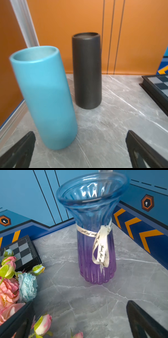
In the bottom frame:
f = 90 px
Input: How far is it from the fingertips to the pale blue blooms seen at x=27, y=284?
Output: 179 mm
